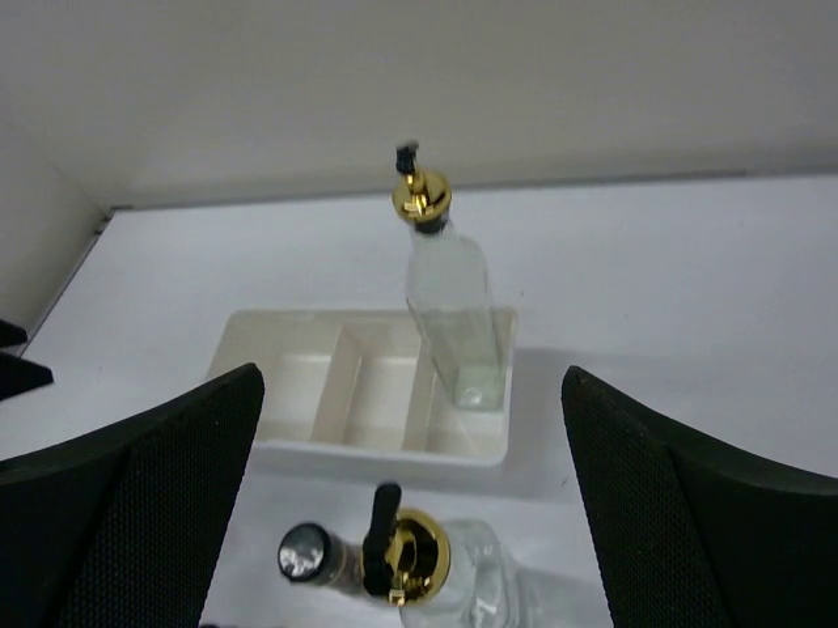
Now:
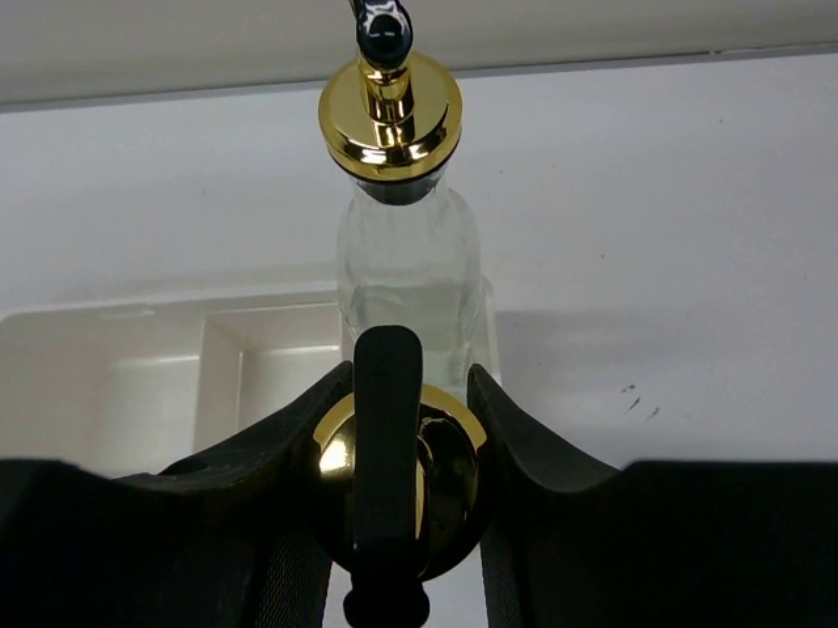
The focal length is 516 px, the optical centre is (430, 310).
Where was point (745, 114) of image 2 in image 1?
[765, 221]
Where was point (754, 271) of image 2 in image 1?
[753, 338]
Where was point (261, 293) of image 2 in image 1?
[376, 309]
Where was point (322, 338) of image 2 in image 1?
[410, 351]
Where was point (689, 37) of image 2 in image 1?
[725, 163]
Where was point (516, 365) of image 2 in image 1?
[547, 388]
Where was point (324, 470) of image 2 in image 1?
moved
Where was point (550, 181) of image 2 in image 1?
[595, 262]
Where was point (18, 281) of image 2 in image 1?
[237, 303]
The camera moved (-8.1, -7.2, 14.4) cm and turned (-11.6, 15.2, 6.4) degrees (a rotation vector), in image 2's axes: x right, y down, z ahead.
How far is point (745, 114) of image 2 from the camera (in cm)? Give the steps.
Match in image 1: (765, 221)
Lens distortion: small
Without the rotation = (765, 221) rotated by (11.6, -15.2, -6.4) degrees = (593, 98)
Shift in x = 593 - 745 = -152 px
Pixels from centre = 593 - 430 = 163 px
Depth = (focal length × move right - pixels from centre × move ahead) / shift = (516 × (-8.1) - 163 × 14.4) / (-152) = (-4179.6 - 2347.2) / (-152) = -6526.8 / (-152) = 42.9 cm
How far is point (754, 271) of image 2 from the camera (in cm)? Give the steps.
Match in image 1: (753, 338)
Lens distortion: small
Without the rotation = (753, 338) rotated by (11.6, -15.2, -6.4) degrees = (585, 210)
Shift in x = 585 - 754 = -169 px
Pixels from centre = 585 - 430 = 155 px
Depth = (focal length × move right - pixels from centre × move ahead) / shift = (516 × (-8.1) - 155 × 14.4) / (-169) = (-4179.6 - 2232) / (-169) = -6411.6 / (-169) = 37.9 cm
